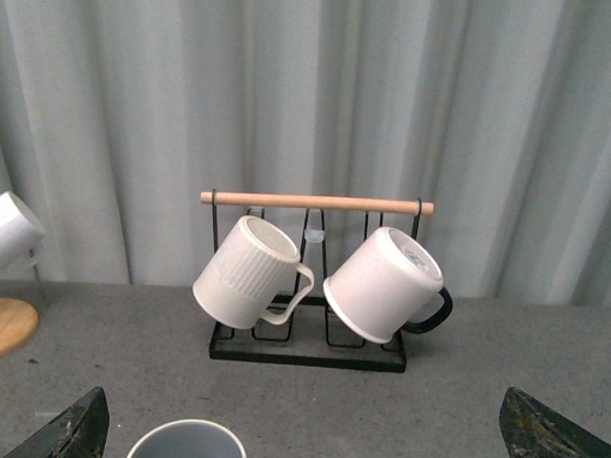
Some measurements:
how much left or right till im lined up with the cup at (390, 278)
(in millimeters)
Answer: I'd say 118 millimeters right.
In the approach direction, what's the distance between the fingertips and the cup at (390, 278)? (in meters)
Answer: About 0.324 meters.
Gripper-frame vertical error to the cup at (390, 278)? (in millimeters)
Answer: It's 145 millimeters down in the gripper's frame.
